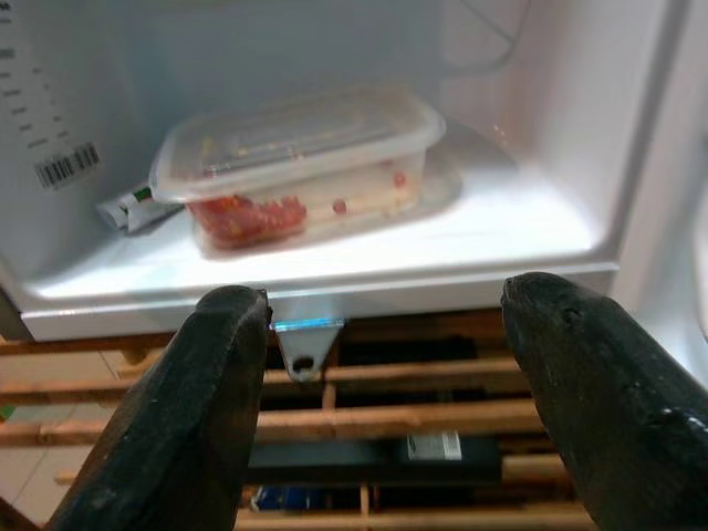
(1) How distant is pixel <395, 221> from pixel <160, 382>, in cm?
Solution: Roughly 22.4 centimeters in a straight line.
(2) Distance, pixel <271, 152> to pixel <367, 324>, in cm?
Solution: About 12.2 centimeters.
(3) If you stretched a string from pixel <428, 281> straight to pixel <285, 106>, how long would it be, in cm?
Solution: Somewhere around 20.6 centimeters.
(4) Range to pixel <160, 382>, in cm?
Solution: 6.2 centimeters or so.
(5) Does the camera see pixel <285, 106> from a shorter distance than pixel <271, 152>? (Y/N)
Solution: N.
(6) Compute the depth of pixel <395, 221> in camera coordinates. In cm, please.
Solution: Somewhere near 27.6 centimeters.
